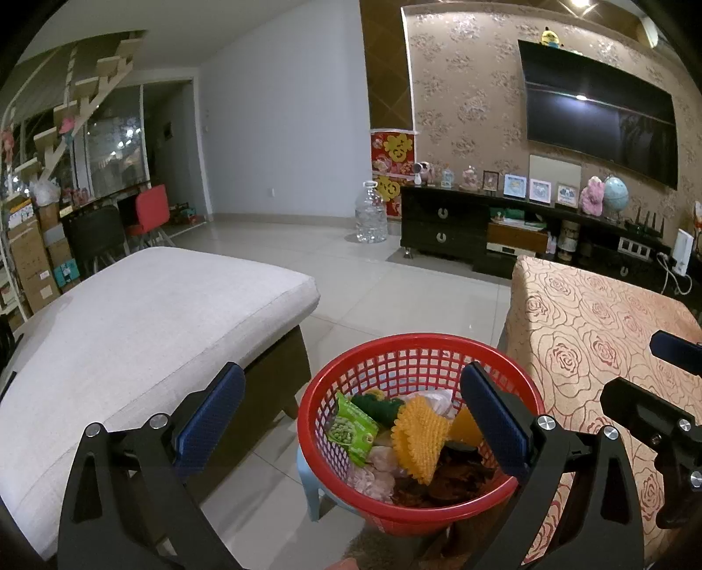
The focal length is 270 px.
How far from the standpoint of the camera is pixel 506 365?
0.767 ft

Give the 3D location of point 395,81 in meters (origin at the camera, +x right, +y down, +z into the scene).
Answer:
(0.313, -1.488, 1.482)

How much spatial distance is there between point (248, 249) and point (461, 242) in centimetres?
156.8

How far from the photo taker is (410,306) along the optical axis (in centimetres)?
118.8

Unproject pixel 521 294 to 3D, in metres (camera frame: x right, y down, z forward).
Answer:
(0.369, 0.006, 0.505)

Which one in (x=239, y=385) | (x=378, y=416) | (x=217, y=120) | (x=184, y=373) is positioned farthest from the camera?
(x=217, y=120)

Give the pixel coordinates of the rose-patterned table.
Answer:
(614, 351)

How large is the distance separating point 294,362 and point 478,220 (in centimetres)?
123.4

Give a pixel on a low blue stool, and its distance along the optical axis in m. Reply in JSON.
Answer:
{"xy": [314, 487], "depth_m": 0.361}

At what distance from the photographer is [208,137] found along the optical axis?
2.677 m

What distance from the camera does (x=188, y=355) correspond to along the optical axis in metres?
0.328

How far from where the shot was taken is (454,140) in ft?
5.027

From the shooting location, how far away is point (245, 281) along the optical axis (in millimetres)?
508

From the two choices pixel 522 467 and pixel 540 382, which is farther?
pixel 540 382

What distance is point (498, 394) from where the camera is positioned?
0.270ft

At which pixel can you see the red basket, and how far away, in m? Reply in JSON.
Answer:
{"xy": [417, 443], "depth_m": 0.196}

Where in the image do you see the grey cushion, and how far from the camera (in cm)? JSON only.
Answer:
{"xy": [145, 333], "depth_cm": 35.8}

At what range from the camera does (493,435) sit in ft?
0.255

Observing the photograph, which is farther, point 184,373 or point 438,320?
point 438,320

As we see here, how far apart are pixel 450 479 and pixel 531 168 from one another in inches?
72.19

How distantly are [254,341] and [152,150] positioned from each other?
16.901ft

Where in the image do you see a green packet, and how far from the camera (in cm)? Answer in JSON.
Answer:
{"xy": [353, 428], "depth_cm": 22.6}
